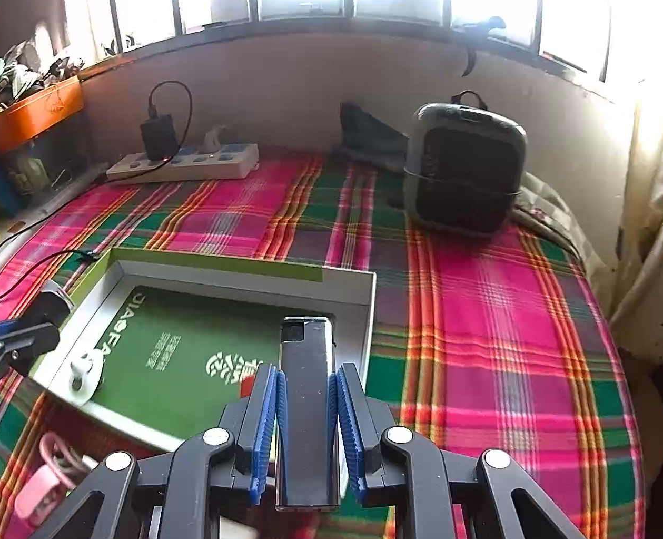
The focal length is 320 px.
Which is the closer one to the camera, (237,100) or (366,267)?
(366,267)

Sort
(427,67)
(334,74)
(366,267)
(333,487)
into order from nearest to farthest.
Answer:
(333,487)
(366,267)
(427,67)
(334,74)

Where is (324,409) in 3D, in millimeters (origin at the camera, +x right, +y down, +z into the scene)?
(-2, 52, 113)

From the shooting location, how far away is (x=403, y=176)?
1.401ft

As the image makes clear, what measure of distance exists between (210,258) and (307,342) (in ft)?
0.47

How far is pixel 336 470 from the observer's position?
10.1cm

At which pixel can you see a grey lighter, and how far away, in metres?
(306, 413), 0.110 metres

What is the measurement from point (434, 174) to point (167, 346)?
0.900 feet

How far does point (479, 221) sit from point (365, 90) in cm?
25.7

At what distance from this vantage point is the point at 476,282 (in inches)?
10.91

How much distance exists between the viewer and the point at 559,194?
429 mm

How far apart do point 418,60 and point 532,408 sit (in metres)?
0.43

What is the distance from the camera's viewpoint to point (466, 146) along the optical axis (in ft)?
0.86

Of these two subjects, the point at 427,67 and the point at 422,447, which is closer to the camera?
the point at 422,447

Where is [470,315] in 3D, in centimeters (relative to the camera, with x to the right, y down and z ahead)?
(11.5, 3.6, 24.8)

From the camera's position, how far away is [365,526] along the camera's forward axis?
0.13m

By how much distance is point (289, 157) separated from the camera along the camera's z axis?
1.558ft

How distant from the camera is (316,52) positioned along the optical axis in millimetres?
393
